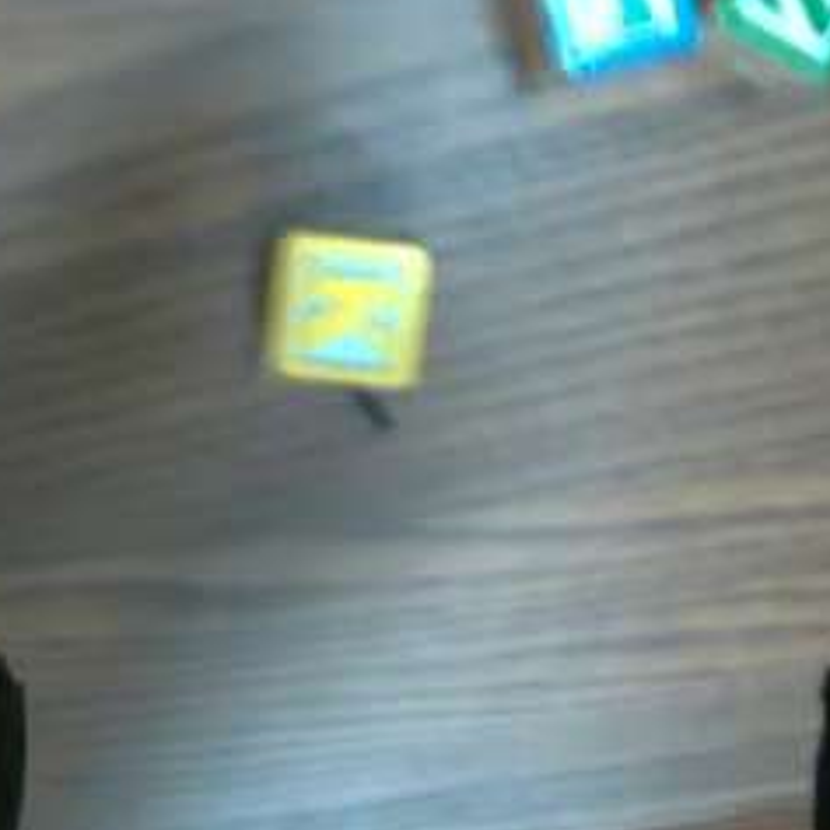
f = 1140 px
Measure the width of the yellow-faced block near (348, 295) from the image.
about 3.2 centimeters
